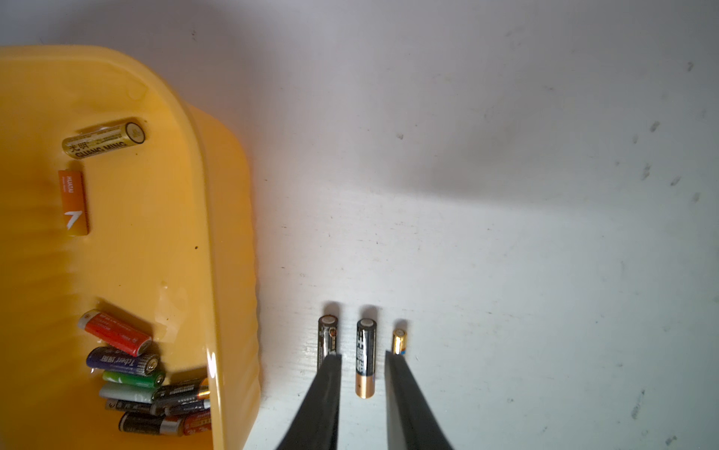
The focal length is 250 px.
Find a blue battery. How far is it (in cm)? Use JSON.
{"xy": [106, 358], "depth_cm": 18.2}
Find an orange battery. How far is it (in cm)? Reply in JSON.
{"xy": [71, 177], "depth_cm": 17.2}
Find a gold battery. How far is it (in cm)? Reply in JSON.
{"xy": [126, 135], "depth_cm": 16.0}
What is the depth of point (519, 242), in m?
0.163
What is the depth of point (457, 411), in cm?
18.1
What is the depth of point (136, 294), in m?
0.186
